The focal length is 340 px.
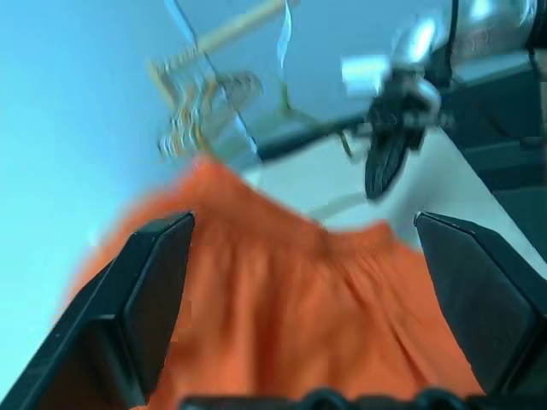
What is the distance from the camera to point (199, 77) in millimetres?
725

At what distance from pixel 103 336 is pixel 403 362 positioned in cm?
26.4

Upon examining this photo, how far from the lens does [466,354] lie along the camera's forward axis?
0.273 ft

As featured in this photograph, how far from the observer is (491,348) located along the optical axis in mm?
72

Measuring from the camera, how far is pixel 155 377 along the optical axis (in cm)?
7.5

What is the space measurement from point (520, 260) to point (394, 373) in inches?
8.95

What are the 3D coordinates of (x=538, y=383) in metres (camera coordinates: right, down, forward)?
(0.050, 0.033, 0.063)

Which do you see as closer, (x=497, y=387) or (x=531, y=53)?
(x=497, y=387)

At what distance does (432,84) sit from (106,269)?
0.35 metres

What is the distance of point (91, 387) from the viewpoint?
61 mm

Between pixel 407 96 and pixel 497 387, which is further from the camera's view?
pixel 407 96

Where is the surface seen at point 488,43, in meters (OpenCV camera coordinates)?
(0.223, -0.169, 0.342)

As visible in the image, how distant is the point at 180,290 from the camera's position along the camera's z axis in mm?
93

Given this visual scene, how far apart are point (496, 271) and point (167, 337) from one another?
0.07 meters

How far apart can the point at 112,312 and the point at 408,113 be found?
0.34m

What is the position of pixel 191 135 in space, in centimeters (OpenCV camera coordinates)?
(-16.0, -14.3, 67.3)

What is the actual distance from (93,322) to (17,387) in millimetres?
13

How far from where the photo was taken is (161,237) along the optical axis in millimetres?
78

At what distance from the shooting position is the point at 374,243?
0.36m

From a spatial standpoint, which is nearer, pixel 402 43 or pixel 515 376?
pixel 515 376

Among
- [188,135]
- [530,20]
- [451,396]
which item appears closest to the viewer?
[451,396]

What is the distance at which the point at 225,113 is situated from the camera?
0.74 metres

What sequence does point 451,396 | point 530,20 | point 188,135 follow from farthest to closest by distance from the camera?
point 188,135
point 530,20
point 451,396
